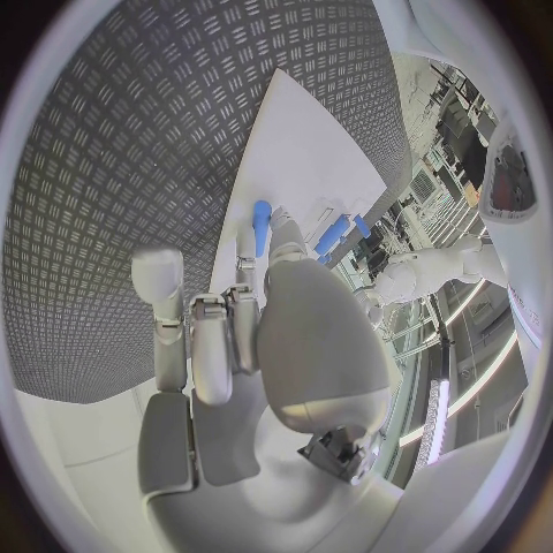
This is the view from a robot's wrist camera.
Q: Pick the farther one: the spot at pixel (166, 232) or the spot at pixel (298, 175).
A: the spot at pixel (298, 175)
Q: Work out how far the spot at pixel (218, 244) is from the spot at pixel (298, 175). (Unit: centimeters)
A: 8.6 centimetres
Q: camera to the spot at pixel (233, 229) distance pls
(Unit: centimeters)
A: 12.6 centimetres
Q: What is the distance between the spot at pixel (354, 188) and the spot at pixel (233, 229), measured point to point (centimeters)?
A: 18.2 centimetres
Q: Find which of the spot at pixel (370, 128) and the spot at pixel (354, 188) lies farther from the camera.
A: the spot at pixel (354, 188)
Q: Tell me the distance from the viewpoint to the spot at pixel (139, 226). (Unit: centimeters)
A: 7.3 centimetres
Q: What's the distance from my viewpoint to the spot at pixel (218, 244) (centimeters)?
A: 13.5 centimetres
